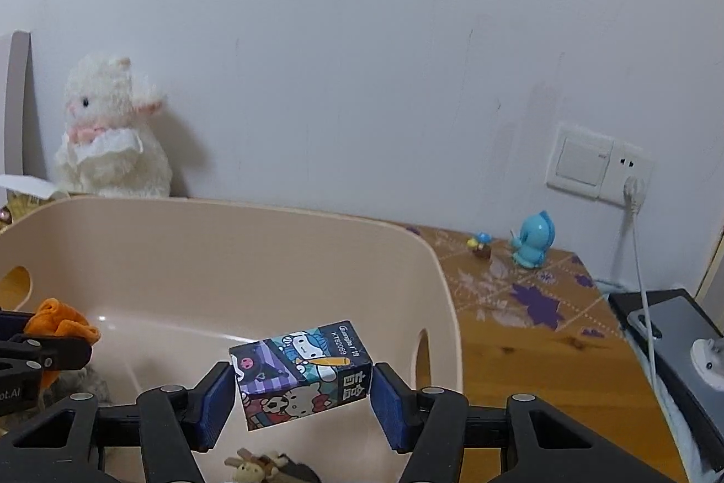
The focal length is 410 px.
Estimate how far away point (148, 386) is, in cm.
28.8
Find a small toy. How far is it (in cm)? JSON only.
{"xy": [534, 239], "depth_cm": 44.2}
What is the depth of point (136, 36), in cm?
46.4
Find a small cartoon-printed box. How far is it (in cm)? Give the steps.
Position in the image: (299, 373)
Edges: (239, 389), (368, 356)
Size in pixels = sqrt((368 - 239)^2 + (389 - 356)^2) = 133 px
True size: about 4.4 cm
Depth = focal length * true size / size in pixels = 410 * 4.4 / 133 = 13.6 cm
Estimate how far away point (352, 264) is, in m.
0.283
